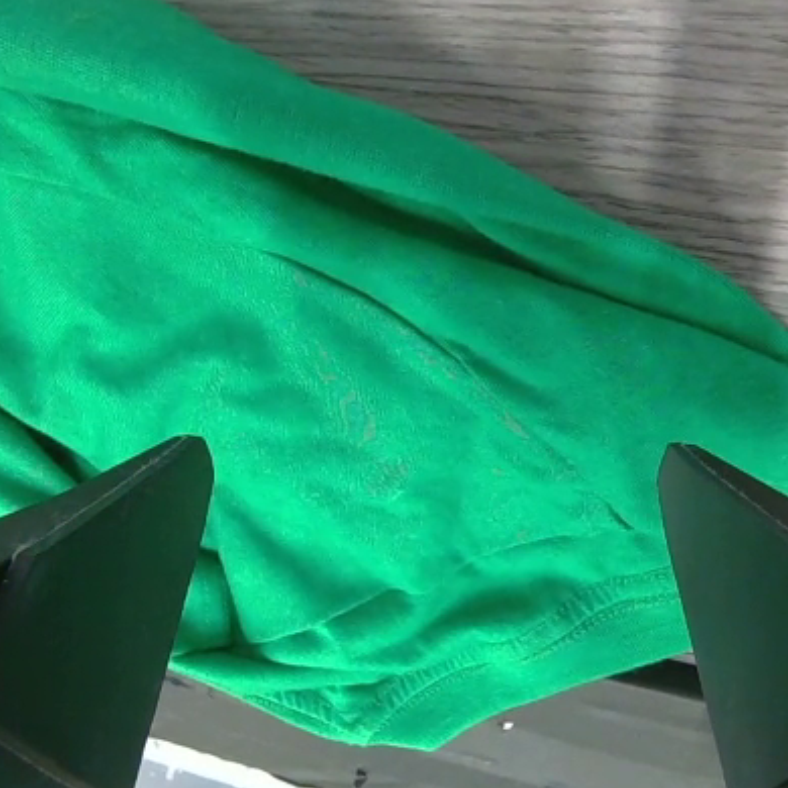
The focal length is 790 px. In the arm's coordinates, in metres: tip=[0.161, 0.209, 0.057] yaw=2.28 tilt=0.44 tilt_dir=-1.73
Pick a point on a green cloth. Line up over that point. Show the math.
Green cloth: pixel (91, 235)
Going straight down, the gripper lands at: (477, 369)
Gap right in the image ≈ -0.097 m
Gap up in the image ≈ 0.021 m
Image right, in the arm's axes = (cos(yaw), sin(yaw)) = (cos(2.28), sin(2.28)) = (-0.651, 0.759)
Image up, in the arm's axes = (-sin(yaw), cos(yaw)) = (-0.759, -0.651)
Move = gap right * image right + gap up * image up = -0.097 * (-0.651, 0.759) + 0.021 * (-0.759, -0.651) = (0.047, -0.087) m
New position = tip + move = (0.161, 0.209) + (0.047, -0.087) = (0.208, 0.122) m
Length of the move = sqrt(0.047^2 + (-0.087)^2) = 0.099 m
Lined up already (within 0.02 m)? 0.099 >= 0.02, so no
